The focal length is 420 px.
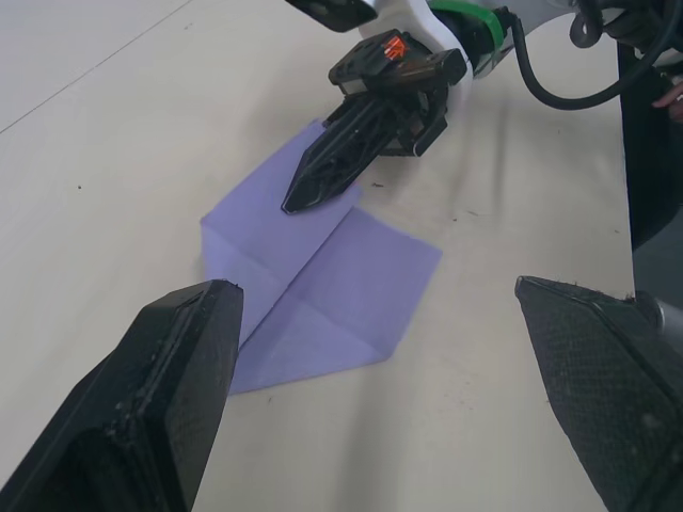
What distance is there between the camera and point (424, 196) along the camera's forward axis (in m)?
0.267

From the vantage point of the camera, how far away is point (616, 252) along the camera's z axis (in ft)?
0.842

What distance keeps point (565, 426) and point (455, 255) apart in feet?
0.543

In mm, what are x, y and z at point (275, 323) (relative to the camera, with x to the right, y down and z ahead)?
(-32, 33, 202)

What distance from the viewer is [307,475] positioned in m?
0.171

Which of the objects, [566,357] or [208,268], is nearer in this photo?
[566,357]

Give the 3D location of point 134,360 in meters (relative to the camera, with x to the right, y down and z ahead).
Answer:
(-0.030, 0.015, 0.061)

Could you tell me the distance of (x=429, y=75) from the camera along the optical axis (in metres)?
0.196

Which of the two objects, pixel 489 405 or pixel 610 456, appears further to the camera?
pixel 489 405

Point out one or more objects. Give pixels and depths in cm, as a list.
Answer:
- paper [319,288]: 21.5 cm

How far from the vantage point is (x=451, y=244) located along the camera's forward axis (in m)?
0.246

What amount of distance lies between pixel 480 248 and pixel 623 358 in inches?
7.47

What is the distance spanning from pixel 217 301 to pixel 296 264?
0.134 metres

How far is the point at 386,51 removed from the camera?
0.671 feet

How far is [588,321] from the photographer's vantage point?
0.237 ft

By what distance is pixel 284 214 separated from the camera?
0.216 meters

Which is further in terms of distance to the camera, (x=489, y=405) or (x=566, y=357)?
(x=489, y=405)

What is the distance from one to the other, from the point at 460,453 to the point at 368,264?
0.331ft
